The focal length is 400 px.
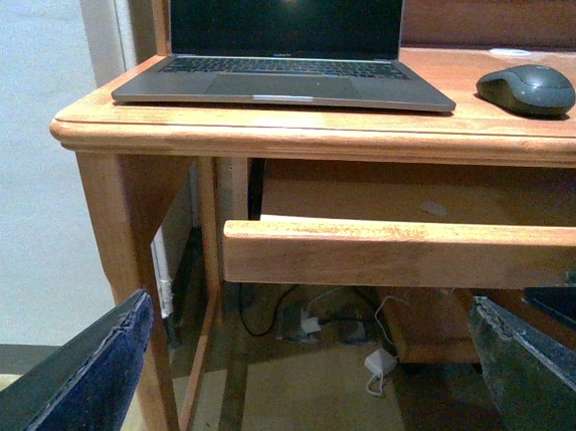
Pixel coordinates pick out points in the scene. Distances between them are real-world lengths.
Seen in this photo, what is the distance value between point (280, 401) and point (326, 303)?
0.370 metres

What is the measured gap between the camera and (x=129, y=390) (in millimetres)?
87

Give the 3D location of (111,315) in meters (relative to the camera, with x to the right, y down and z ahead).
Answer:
(-0.038, 0.022, 0.084)

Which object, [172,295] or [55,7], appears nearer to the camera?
[55,7]

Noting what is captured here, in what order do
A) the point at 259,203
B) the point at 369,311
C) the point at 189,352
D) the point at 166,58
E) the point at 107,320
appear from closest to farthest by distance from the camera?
the point at 107,320, the point at 259,203, the point at 166,58, the point at 189,352, the point at 369,311

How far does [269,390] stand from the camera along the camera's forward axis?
0.968 m

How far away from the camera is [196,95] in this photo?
34.4cm

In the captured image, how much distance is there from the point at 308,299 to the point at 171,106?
99.3 cm

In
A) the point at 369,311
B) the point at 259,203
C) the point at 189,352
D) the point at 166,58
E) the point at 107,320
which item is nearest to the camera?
the point at 107,320

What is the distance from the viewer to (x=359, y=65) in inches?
19.38

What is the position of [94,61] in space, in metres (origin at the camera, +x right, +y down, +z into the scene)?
(-0.287, -0.228, 0.587)

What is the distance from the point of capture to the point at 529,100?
1.170ft

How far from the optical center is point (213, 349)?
1.061 metres

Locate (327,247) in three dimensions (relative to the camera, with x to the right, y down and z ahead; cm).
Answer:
(2.6, 2.1, 26.5)

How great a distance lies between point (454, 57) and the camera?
2.110ft

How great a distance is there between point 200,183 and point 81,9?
1.366ft

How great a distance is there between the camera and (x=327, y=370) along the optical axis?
40.72 inches

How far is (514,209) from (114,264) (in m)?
0.395

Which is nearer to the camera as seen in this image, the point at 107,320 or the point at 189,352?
the point at 107,320

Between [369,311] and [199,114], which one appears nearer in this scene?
[199,114]

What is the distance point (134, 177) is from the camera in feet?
1.212

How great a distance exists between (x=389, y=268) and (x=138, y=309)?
0.699 ft

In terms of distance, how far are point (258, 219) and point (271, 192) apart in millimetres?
40
